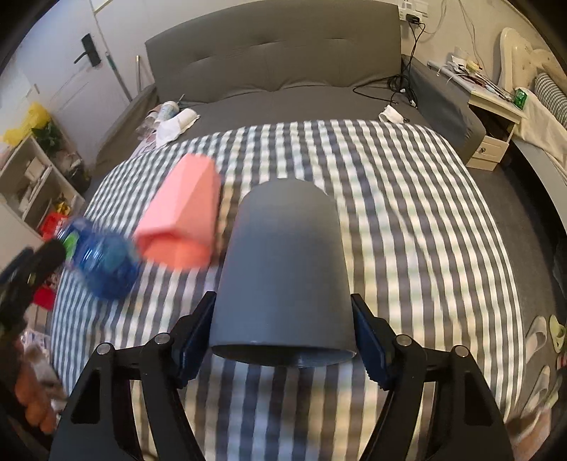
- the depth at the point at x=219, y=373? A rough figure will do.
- I'd estimate 13cm.
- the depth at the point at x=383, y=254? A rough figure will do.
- I'd estimate 16cm.
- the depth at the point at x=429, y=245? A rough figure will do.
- I'd estimate 16cm.
